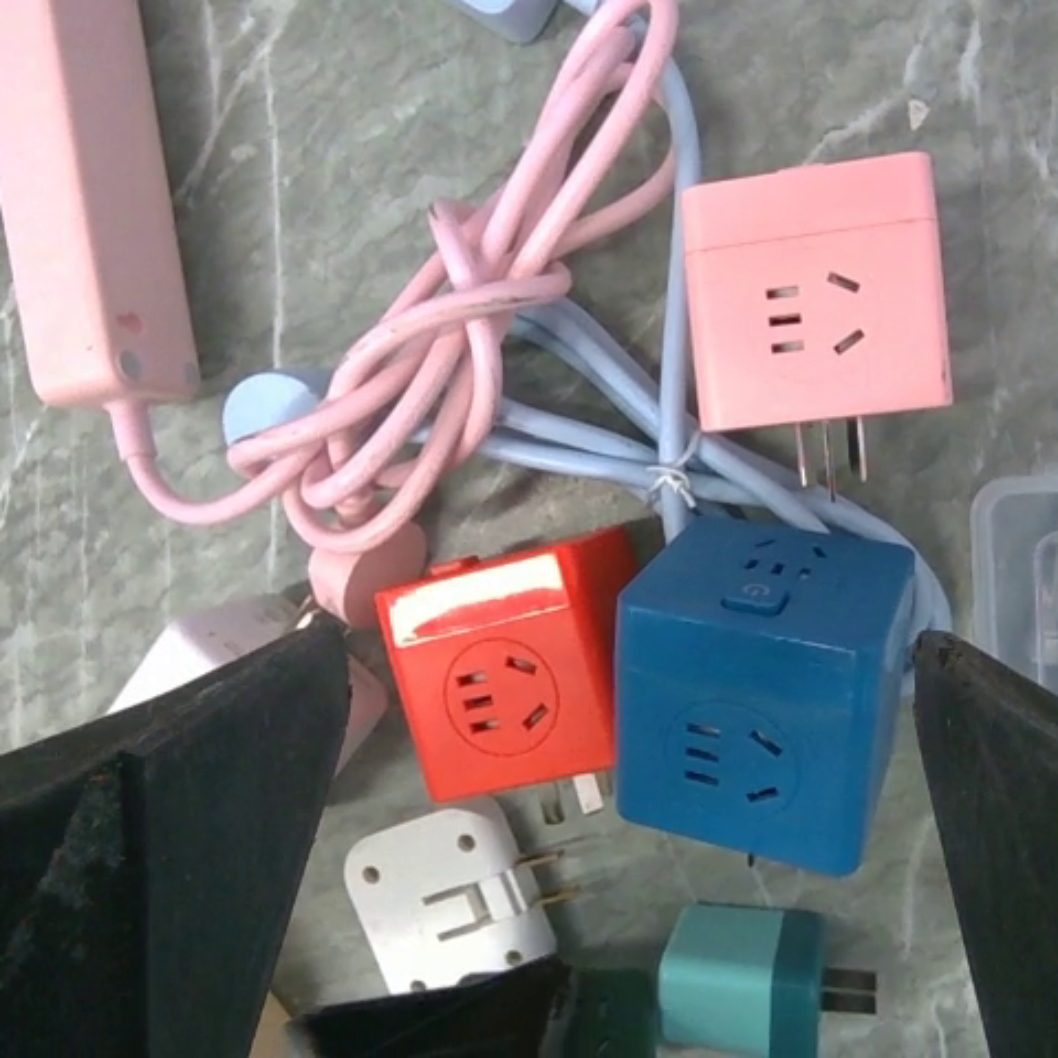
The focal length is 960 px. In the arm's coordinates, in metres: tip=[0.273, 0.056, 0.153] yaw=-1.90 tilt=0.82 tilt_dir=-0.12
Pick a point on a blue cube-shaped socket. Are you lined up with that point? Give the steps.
Blue cube-shaped socket: at (765, 611)
Where the gripper would land if it went straight down: (710, 583)
Offset right in the picture ≈ 0.014 m
Offset up in the picture ≈ -0.006 m
Picture right, in the arm's axes = (cos(yaw), sin(yaw)) = (cos(-1.90), sin(-1.90)) = (-0.323, -0.946)
Picture up, in the arm's axes = (-sin(yaw), cos(yaw)) = (0.946, -0.323)
Move = offset right × picture right + offset up × picture up = 0.014 × (-0.323, -0.946) + (-0.006) × (0.946, -0.323) = (-0.010, -0.011) m
New position = tip + move = (0.273, 0.056) + (-0.010, -0.011) = (0.263, 0.045) m
Distance to move = √((-0.010)² + (-0.011)²) = 0.015 m
Lined up (within 0.02 m)? 0.015 < 0.02, so yes
